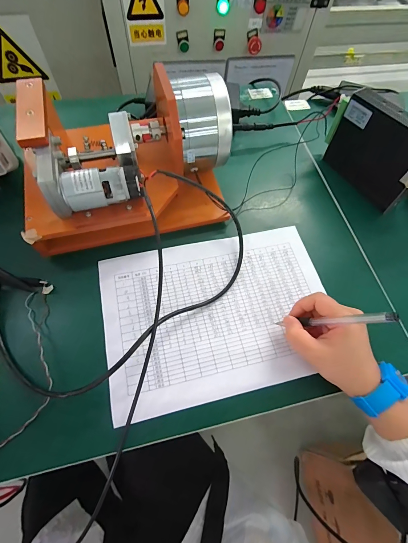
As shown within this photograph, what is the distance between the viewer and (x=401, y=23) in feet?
4.064

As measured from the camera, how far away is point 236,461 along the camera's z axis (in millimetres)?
1081

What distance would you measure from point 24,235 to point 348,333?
1.260 ft

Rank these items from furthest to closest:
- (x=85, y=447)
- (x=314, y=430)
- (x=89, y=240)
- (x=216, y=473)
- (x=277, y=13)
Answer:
1. (x=314, y=430)
2. (x=277, y=13)
3. (x=216, y=473)
4. (x=89, y=240)
5. (x=85, y=447)

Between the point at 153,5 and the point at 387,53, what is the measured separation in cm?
131.8

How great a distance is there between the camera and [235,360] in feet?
1.055

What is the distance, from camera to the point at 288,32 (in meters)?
0.797

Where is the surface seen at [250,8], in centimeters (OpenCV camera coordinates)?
(12.2, -69.0, 73.0)

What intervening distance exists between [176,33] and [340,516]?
4.599ft

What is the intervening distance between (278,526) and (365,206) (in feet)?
1.799

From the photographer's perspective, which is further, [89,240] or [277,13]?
[277,13]

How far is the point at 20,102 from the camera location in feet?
1.077

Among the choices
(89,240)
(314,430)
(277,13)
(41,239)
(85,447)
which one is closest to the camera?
(85,447)

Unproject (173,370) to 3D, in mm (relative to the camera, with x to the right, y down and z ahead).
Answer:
(-36, 118, 314)

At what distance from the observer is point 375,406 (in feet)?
0.874

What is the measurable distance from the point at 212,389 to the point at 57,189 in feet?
0.929

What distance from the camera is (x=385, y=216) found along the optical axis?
0.441 meters

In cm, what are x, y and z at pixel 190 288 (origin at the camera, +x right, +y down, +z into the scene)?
(-1.9, 2.3, 36.4)

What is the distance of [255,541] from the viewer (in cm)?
36.6

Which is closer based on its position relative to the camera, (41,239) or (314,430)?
(41,239)

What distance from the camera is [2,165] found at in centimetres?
38.9

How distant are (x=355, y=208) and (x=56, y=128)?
1.538ft

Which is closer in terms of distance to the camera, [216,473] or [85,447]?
[85,447]
